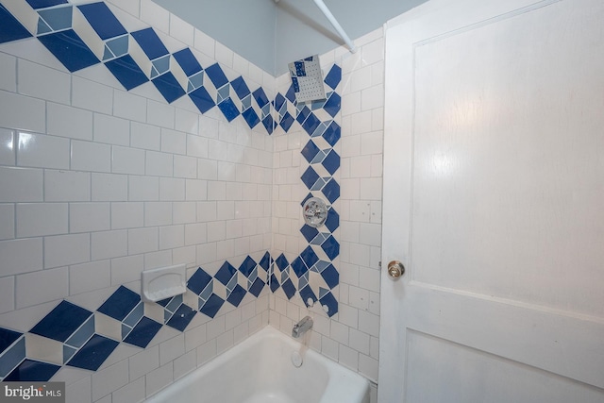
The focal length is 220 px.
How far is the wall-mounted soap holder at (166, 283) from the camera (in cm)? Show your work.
Opposite edges: (141, 283), (186, 283)
Real span: about 19.1 cm
Span in the image = 186 - 141 = 45 px
Depth = focal length * real span / span in the image = 220 * 19.1 / 45 = 93.4 cm
